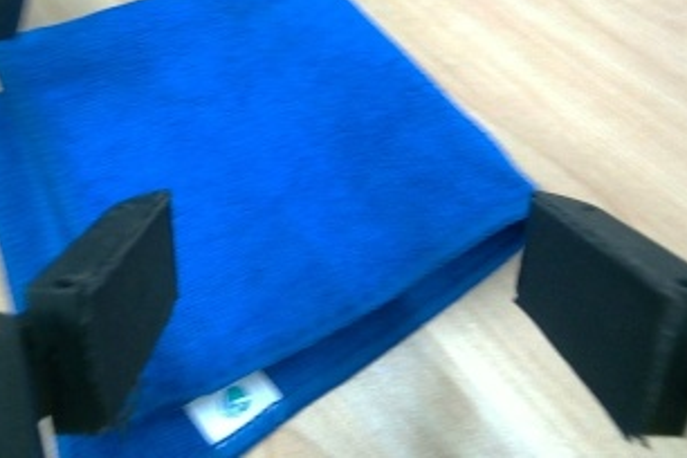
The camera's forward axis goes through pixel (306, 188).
> in camera coordinates (x right, y down, z forward), what is the position of the white label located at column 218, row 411? use inches.
-0.9, 2.3, 5.1
